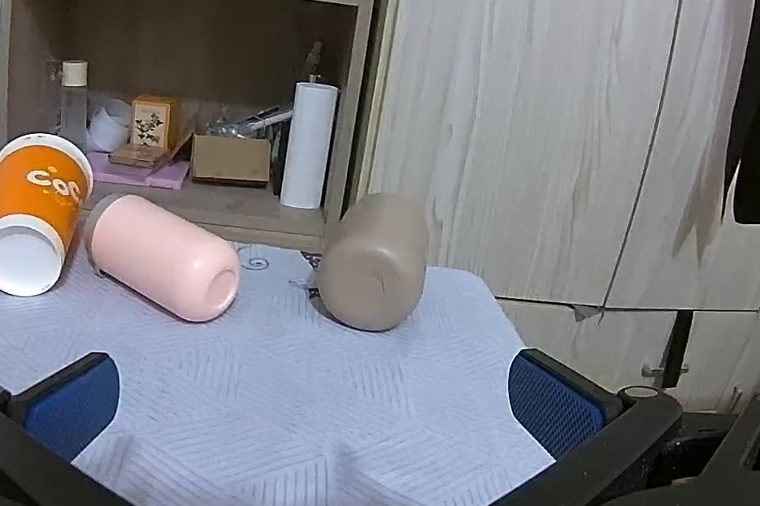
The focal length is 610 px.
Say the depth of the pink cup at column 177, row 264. 0.385 m
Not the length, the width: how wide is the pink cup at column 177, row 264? 0.058 m
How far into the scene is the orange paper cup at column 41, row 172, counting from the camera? 0.427 m
